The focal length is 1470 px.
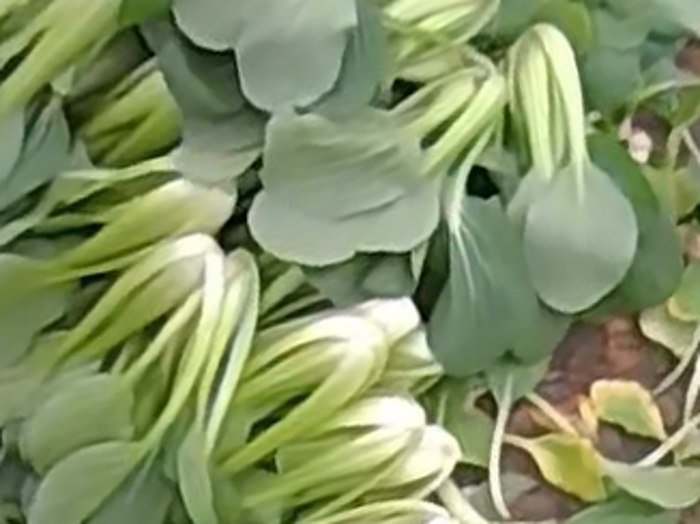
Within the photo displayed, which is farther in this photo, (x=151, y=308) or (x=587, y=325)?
(x=587, y=325)

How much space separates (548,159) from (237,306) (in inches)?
7.05

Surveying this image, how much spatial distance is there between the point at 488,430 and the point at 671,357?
11.2 centimetres

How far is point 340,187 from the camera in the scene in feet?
2.306

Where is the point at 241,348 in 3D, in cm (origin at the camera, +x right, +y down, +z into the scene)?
(-5.2, 4.2, 70.2)

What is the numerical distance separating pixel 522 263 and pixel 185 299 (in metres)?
0.169

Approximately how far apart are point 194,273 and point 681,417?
0.273 meters

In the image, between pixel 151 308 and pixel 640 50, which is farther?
pixel 640 50

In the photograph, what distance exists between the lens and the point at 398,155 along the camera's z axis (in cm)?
71.6

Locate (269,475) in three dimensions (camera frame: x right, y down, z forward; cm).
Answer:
(-3.9, 10.3, 70.6)

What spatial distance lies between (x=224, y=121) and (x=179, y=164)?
0.099 feet

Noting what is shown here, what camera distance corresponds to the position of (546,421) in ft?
2.470

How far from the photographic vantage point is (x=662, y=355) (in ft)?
2.585

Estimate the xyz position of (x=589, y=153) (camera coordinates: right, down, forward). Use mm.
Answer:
(121, -54, 750)

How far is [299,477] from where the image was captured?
70.6 centimetres

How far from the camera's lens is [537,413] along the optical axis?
75.7cm

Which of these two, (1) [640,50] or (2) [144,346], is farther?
(1) [640,50]

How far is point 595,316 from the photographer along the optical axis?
775 millimetres

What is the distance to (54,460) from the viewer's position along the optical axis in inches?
27.53

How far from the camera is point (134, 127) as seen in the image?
762 mm

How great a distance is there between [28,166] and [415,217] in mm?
200
